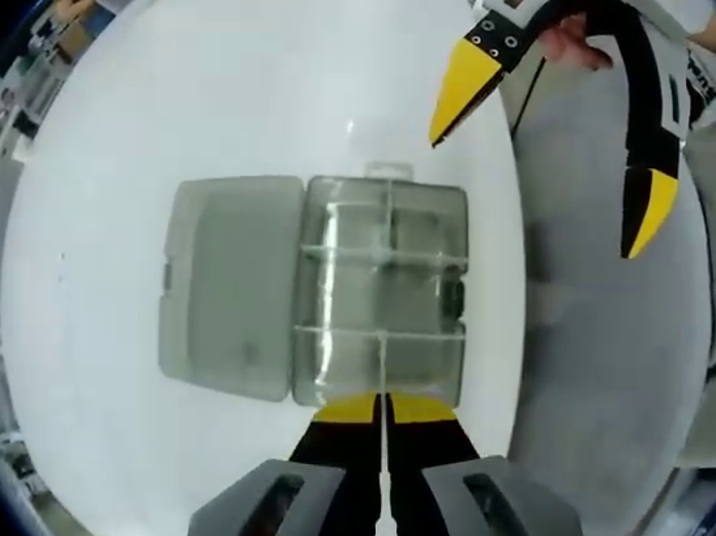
- What is the depth value of the spot at (376, 313), in centimeters?
- 22.3 centimetres
- Which is closer: the white table seen at (273, 89), the spot at (581, 236)?
- The spot at (581, 236)
- Need depth of the spot at (415, 107) from the camera. (Unit: centimeters)
- 24.9 centimetres
- quick q: the spot at (339, 146) under 40 centimetres from the cam?
- Yes
- Depth-wise, which is further back, the spot at (228, 63) or the spot at (318, 305)?
- The spot at (228, 63)
- does the spot at (244, 56) sit further than 62 centimetres away from the lens
- No
